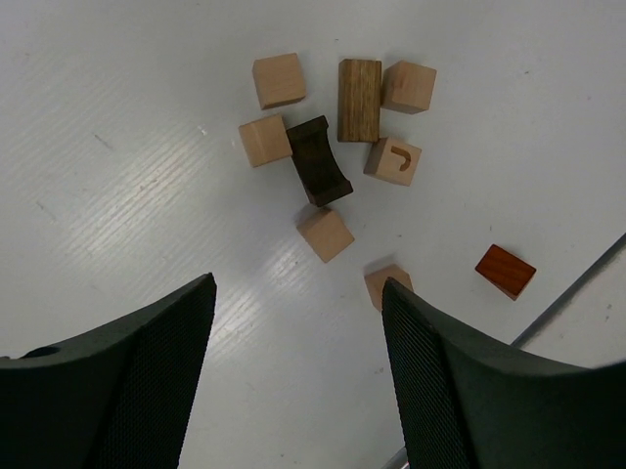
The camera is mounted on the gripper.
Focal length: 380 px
<question>Should a gripper that must stay clear of the light brown block located at (279, 78) avoid moving left from the plain tan cube located at (409, 82), as seen by the camera?
A: yes
B: no</question>
<answer>A</answer>
<question>Does nudging the plain tan cube located at (409, 82) on its right side, as the camera sees it, move it farther or closer, relative to the light brown block located at (279, 78)?
A: farther
B: closer</question>
<answer>B</answer>
